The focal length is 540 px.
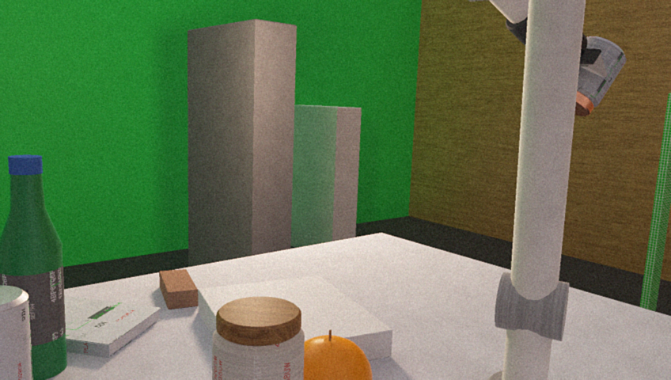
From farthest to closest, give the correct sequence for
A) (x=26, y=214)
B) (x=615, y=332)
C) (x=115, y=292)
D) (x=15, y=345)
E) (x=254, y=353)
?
(x=115, y=292), (x=615, y=332), (x=26, y=214), (x=15, y=345), (x=254, y=353)

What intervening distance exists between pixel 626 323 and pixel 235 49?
5.121 feet

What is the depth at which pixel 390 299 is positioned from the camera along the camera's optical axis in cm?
83.9

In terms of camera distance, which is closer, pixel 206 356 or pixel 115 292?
pixel 206 356

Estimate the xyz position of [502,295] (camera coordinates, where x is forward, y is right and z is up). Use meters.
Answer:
(0.498, 0.153, -0.097)

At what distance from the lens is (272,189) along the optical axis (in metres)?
1.981

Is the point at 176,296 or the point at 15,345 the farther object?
the point at 176,296

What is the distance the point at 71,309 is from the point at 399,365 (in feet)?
1.414

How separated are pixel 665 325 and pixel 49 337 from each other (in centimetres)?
80.1

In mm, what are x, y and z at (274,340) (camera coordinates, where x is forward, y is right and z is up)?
(393, -44, -109)

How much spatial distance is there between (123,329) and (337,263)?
44.7 cm

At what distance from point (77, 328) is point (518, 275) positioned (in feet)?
1.684

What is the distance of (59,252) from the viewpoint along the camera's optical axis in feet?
1.864

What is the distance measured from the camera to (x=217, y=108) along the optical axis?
6.809 feet

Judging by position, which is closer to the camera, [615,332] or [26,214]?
[26,214]

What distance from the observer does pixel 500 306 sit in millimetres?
497

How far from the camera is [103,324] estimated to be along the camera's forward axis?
670 mm

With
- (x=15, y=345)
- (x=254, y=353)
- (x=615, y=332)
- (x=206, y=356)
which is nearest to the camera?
(x=254, y=353)

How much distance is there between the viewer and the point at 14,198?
21.34 inches

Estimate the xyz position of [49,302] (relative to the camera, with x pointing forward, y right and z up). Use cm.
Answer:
(55.9, -29.5, -11.5)

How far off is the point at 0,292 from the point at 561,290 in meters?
0.495

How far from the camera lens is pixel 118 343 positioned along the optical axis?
25.09 inches

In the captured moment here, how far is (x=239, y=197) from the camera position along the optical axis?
6.557ft
